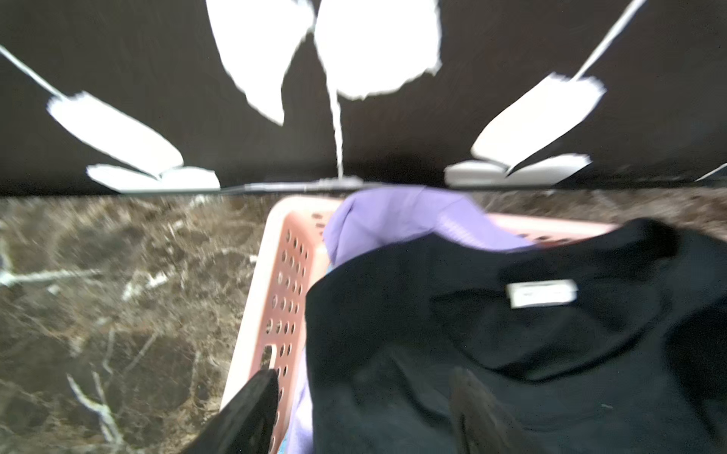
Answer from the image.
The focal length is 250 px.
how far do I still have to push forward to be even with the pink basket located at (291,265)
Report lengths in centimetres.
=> Looks like 9.7 cm.
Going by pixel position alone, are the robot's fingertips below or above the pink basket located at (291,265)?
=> In the picture, the robot's fingertips are below the pink basket located at (291,265).
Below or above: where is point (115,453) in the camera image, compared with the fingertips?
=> In the camera image, point (115,453) is below the fingertips.
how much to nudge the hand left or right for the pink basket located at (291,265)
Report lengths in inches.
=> It's 2.1 in to the left.
